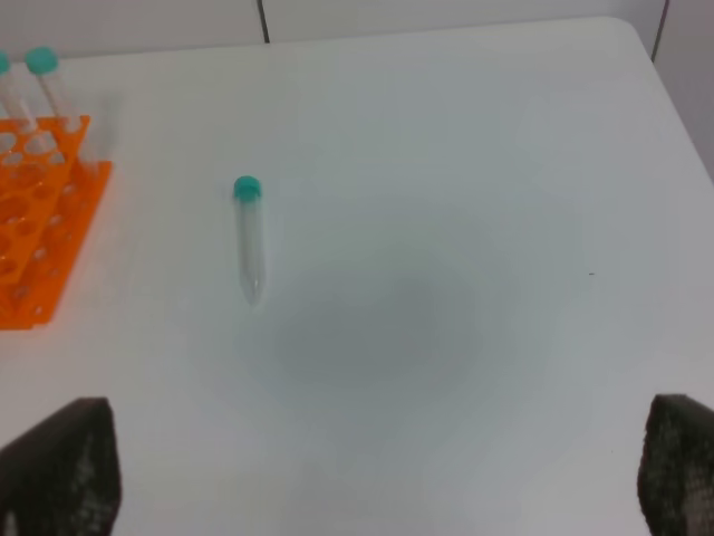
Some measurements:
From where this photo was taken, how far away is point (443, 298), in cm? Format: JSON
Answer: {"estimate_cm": 45.6}
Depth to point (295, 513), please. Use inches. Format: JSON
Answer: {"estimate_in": 14.4}
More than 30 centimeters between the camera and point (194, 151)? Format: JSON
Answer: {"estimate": true}
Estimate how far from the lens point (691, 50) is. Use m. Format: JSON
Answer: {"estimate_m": 0.695}
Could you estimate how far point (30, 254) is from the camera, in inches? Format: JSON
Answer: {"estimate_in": 17.5}
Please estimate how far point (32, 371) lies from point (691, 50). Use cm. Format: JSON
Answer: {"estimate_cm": 66.7}
